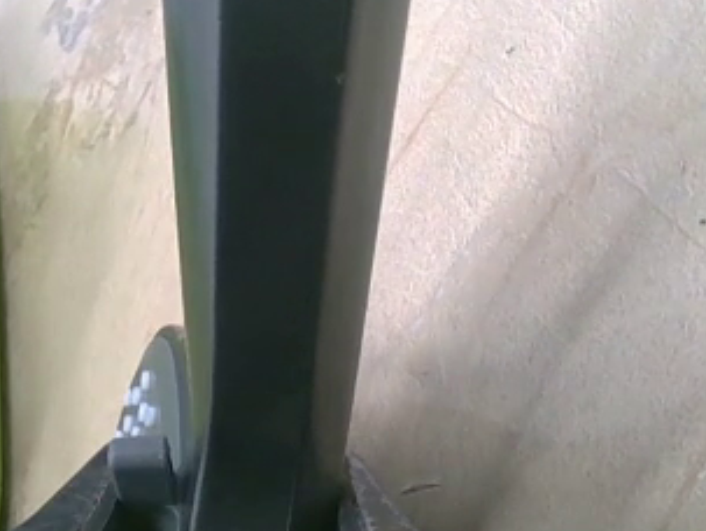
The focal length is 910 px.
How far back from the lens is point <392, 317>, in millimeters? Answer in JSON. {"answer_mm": 181}
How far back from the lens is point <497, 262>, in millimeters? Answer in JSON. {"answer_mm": 167}
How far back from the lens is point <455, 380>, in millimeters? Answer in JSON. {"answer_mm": 164}
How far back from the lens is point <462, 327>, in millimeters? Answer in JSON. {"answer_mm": 167}
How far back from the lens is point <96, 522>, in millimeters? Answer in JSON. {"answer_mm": 105}
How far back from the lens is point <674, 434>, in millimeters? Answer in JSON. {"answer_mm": 131}
